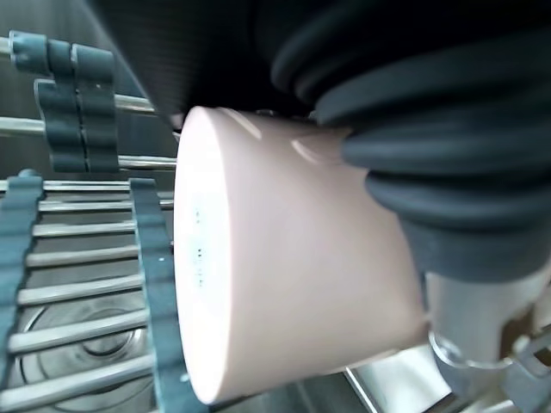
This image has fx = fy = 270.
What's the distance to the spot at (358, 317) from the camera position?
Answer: 7.2 centimetres.
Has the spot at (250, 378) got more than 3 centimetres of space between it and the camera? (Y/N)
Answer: Y.
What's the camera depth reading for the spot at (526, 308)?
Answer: 6.7 centimetres.
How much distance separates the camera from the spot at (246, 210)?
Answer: 6.4 centimetres.
